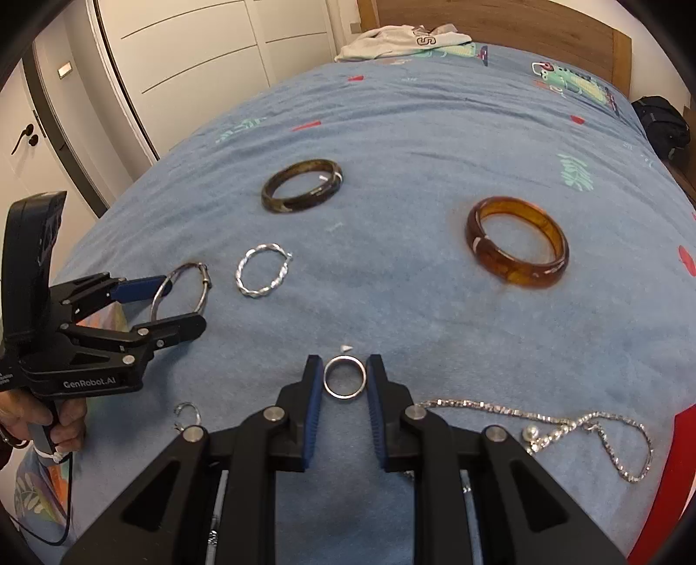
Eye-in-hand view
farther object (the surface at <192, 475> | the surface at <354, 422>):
the surface at <354, 422>
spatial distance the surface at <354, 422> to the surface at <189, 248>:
20.0 centimeters
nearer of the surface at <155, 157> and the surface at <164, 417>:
the surface at <164, 417>
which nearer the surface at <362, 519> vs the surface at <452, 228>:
the surface at <362, 519>
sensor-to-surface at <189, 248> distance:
20.9 centimeters
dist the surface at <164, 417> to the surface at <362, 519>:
13.3 centimeters
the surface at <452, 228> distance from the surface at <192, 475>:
18.2 centimeters
